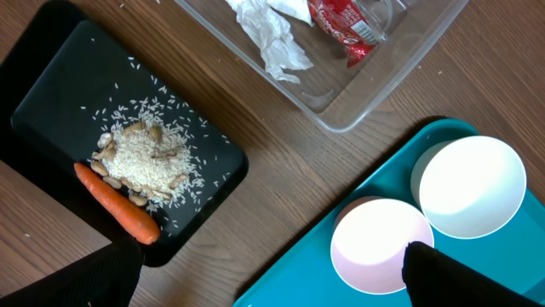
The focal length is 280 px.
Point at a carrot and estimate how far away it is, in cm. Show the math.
Position in the image: (137, 222)
Endpoints: (75, 170), (156, 239)
Apparent size = √((156 − 75)² + (239 − 170)²) = 106 px
True size ≈ 12.7 cm
Depth = focal length × true size / apparent size = 280 × 12.7 / 106 = 33.5 cm
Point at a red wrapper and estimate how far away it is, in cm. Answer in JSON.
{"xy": [337, 16], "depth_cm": 29.2}
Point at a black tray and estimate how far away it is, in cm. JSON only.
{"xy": [65, 66], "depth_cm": 31.7}
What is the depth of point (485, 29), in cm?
32.1
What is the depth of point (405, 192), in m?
0.350
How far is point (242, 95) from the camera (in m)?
0.331
